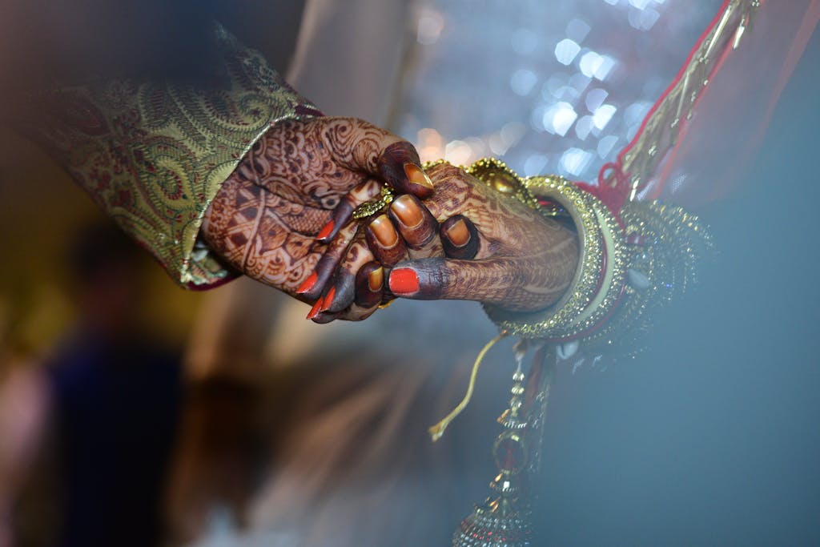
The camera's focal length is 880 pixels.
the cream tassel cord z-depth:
14.6 inches
